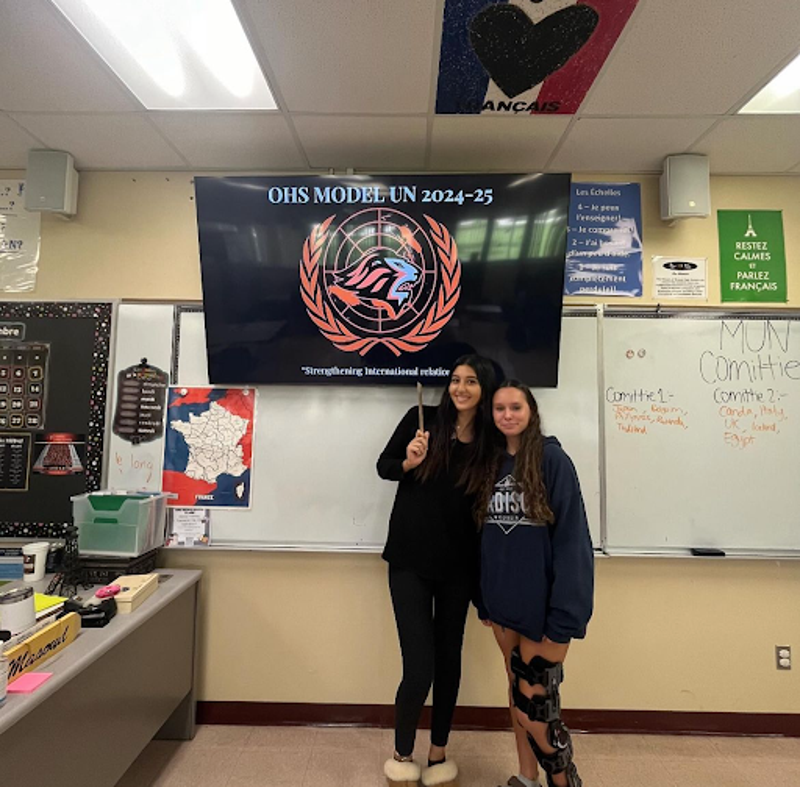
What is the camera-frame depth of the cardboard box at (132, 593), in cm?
175.1
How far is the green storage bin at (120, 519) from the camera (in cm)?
200.2
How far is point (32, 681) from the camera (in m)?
1.201
